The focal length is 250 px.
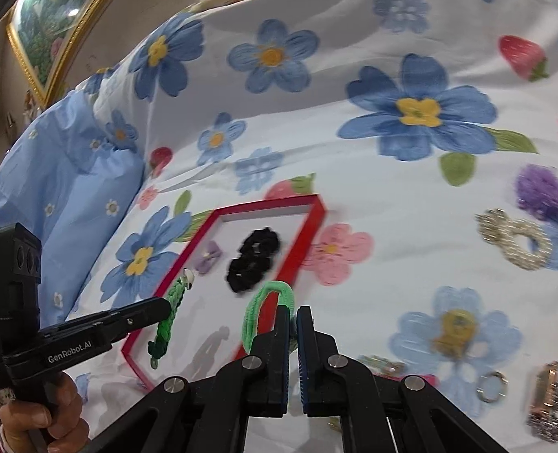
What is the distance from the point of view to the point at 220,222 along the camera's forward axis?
42.7cm

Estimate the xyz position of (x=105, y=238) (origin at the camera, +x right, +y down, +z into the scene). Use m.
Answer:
(-0.505, 0.024, 0.603)

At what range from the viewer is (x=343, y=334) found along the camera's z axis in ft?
0.64

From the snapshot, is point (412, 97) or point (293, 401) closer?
point (293, 401)

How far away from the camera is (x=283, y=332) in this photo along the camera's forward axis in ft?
0.32

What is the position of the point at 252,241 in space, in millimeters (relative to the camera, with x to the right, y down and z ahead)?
(-34, 19, 323)

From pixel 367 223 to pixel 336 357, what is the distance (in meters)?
0.21

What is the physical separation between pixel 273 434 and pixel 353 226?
22.5 centimetres

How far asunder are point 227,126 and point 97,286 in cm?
50.2

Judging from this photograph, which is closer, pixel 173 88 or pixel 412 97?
pixel 412 97

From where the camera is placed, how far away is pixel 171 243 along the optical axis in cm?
44.7

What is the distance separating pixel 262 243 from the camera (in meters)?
0.30

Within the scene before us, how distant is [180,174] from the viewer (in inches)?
23.51

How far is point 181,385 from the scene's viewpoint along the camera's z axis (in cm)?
6.3

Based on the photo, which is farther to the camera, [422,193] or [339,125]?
[339,125]

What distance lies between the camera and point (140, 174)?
2.334ft

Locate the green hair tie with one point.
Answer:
(267,306)

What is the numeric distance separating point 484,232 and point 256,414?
246 millimetres
